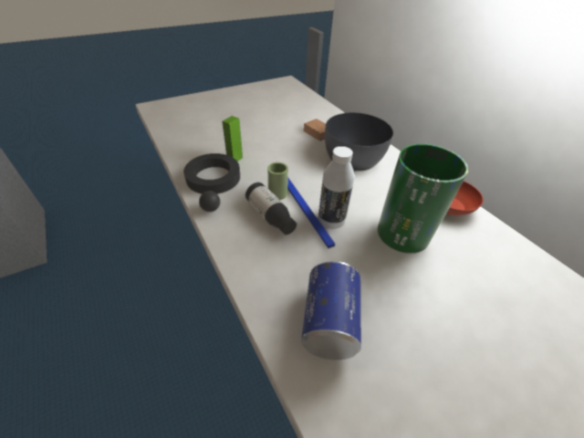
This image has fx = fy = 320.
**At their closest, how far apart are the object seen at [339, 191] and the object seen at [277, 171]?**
8 cm

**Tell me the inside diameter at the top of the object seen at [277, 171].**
3 cm

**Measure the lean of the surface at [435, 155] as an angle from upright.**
0°

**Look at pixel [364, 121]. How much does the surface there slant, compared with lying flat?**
86°

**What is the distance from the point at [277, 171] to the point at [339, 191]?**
16 cm

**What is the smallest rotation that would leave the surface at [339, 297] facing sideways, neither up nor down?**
83°

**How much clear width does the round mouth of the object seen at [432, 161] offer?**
9 cm

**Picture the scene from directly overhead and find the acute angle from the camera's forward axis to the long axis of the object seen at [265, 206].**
38°

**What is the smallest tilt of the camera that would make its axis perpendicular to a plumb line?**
44°

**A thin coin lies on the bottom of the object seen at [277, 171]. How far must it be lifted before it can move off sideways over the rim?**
6 cm

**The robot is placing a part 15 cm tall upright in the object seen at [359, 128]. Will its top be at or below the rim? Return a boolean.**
false

